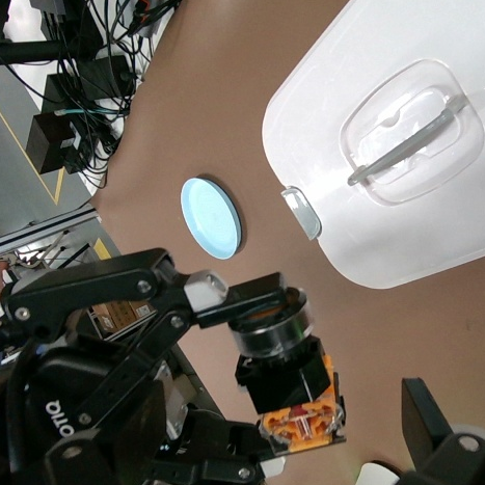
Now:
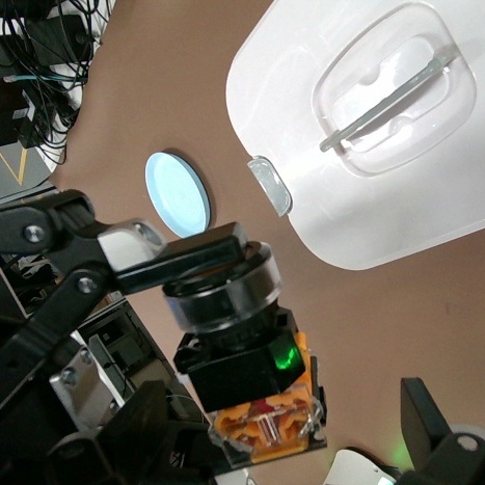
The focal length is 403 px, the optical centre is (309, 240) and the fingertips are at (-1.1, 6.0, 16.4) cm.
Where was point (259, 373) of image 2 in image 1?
[297, 386]
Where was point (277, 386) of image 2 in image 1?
[310, 396]
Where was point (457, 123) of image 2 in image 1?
[469, 160]
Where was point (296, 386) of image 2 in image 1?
[324, 396]
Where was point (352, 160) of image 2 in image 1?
[376, 191]
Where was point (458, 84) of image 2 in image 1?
[468, 128]
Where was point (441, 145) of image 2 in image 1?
[456, 179]
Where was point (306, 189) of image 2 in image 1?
[334, 216]
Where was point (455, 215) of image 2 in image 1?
[470, 240]
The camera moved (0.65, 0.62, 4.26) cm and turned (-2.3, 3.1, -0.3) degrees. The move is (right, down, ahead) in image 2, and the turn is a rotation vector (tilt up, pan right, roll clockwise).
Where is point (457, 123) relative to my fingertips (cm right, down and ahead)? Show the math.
Match in image 1: (469, 160)
Lens distortion: small
Without the rotation = (469, 160) rotated by (2.3, -3.1, 0.3) degrees = (446, 146)
Shift in y = 146 - 123 = 23 px
Pixels from centre = 146 - 240 = -94 px
Depth = (focal length × move down - pixels from centre × move ahead) / shift = (403 × 0.62 - (-94) × 4.26) / 23 = (249.86 - (-400.44)) / 23 = 650.3 / 23 = 28.3 cm
Right of the camera = (x - centre x) × depth / focal length = (457 - 309) × 28.3 / 403 = 10.4 cm
Down from the camera = (y - centre y) × depth / focal length = (123 - 240) × 28.3 / 403 = -8.2 cm
From the fingertips = (right, down, depth) - fingertips = (10.4, -8.2, 28.3) - (-1.1, 6.0, 16.4) = (11.5, -14.2, 11.9) cm
If I closed now, would that point be between the fingertips? no
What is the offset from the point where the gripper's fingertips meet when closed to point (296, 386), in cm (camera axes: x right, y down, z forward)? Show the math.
Match in image 1: (324, 396)
Lens distortion: small
Without the rotation = (324, 396) rotated by (2.3, -3.1, 0.3) degrees = (301, 378)
Shift in y = 378 - 386 = -8 px, too small to triangulate
Depth ≈ 18.0 cm
Right of the camera = (x - centre x) × depth / focal length = (296 - 309) × 18.0 / 403 = -0.6 cm
Down from the camera = (y - centre y) × depth / focal length = (386 - 240) × 18.0 / 403 = 6.5 cm
From the fingertips = (right, down, depth) - fingertips = (-0.6, 6.5, 18.0) - (-1.1, 6.0, 16.4) = (0.5, 0.5, 1.6) cm
If I closed now, would that point be between the fingertips? no
